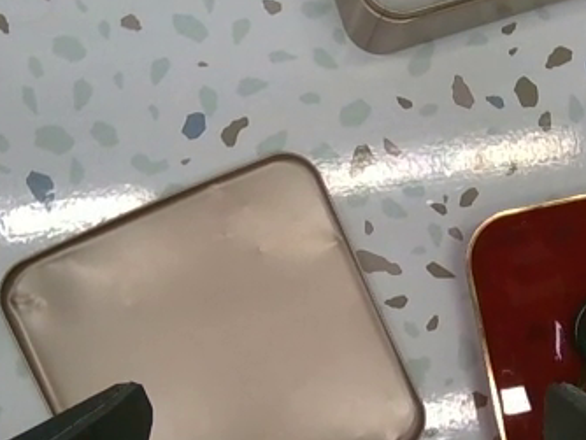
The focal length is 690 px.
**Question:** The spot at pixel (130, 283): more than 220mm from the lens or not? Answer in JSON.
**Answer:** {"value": true}

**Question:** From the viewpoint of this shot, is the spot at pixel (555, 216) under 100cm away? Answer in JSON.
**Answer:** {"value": true}

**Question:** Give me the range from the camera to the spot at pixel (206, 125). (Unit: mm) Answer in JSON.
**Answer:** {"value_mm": 399}

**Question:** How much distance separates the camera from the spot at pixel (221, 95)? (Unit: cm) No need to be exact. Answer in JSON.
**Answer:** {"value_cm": 40}

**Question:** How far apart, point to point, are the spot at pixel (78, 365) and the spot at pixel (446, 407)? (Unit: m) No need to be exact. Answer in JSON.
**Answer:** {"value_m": 0.21}

